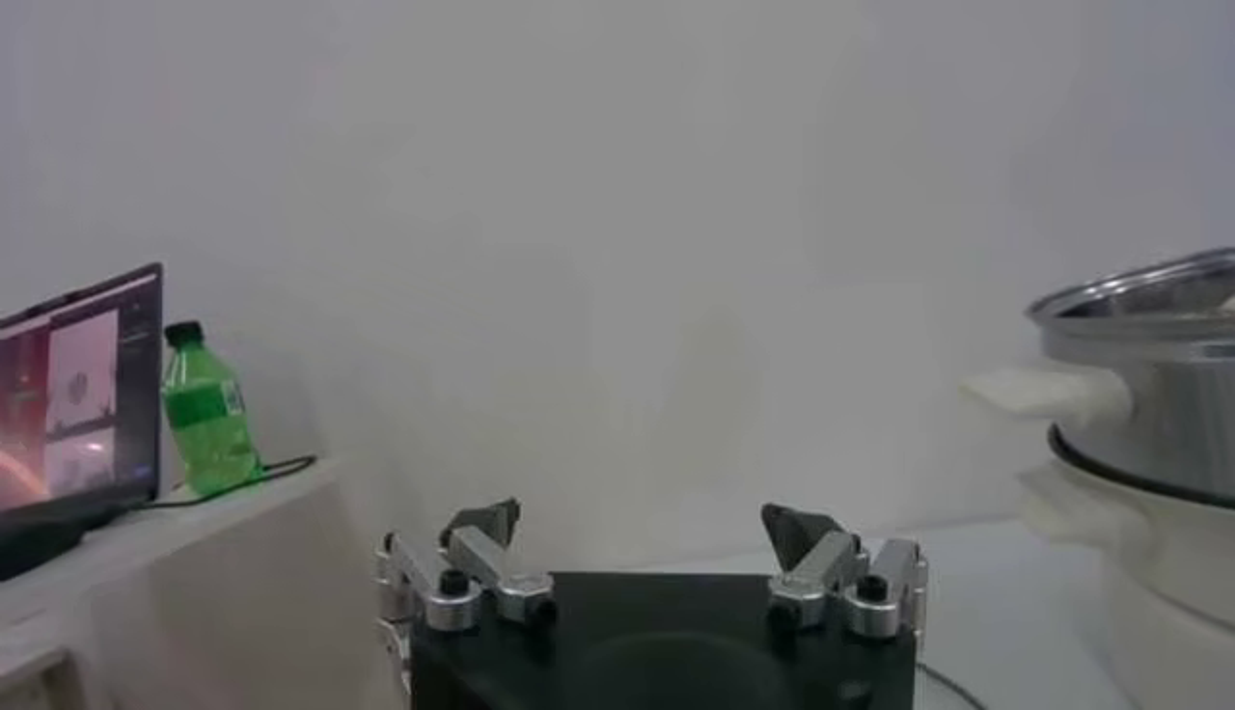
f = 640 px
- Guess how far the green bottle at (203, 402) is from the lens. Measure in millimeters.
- ~595 mm
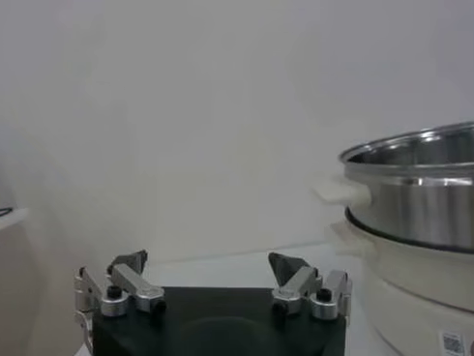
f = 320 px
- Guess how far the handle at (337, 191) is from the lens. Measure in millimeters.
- ~348 mm
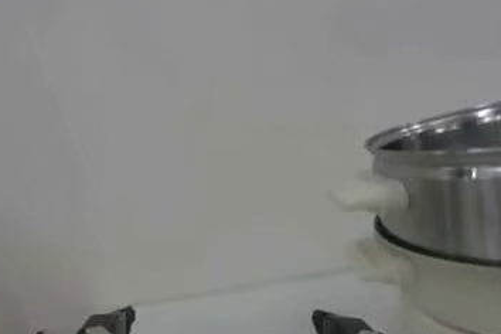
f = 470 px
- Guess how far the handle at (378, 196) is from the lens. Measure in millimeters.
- ~344 mm
